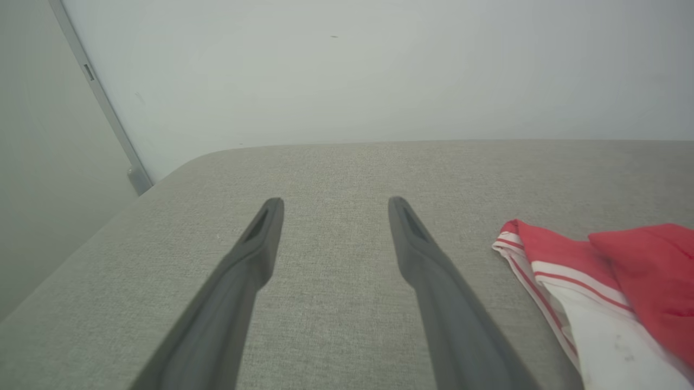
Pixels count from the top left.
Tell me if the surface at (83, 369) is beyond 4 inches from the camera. yes
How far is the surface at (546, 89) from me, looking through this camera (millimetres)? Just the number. 540
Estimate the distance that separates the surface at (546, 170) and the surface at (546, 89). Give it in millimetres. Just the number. 320
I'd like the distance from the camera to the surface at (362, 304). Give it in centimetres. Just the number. 20.6
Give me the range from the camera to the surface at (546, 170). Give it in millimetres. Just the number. 333
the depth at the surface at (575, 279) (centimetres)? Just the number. 17.5
